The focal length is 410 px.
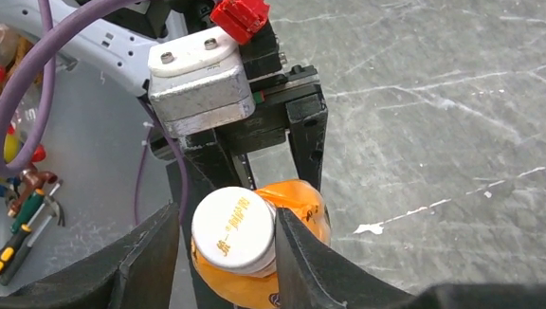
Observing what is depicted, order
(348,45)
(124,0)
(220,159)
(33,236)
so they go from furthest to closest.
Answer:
(33,236), (348,45), (220,159), (124,0)

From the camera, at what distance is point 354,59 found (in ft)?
1.93

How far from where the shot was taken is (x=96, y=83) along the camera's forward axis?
2.458 feet

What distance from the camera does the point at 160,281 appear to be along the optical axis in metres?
0.11

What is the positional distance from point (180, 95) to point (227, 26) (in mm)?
34

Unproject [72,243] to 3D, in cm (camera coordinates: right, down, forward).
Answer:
(-32.7, 14.4, 64.1)

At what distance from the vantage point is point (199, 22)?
0.26 m

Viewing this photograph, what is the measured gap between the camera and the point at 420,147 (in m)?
0.52

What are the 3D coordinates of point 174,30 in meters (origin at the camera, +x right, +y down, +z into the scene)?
(-0.073, -0.091, 0.300)

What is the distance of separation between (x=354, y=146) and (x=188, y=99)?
0.40 m

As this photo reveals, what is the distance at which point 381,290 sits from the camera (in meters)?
0.08

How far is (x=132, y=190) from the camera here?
25.02 inches

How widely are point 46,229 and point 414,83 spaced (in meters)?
0.62

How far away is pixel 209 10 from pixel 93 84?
1.885 ft

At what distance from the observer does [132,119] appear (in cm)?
68.5

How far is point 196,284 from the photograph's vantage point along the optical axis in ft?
1.78

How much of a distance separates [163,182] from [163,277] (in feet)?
1.72

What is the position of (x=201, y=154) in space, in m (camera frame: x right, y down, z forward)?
(-0.041, 0.000, 0.232)

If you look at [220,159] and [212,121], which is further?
[220,159]

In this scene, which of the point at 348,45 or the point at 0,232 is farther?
the point at 0,232

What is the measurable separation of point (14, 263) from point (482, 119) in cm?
73.5

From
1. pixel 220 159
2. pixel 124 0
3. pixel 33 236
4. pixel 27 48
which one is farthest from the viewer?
pixel 27 48

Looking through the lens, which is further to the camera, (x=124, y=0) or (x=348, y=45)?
(x=348, y=45)
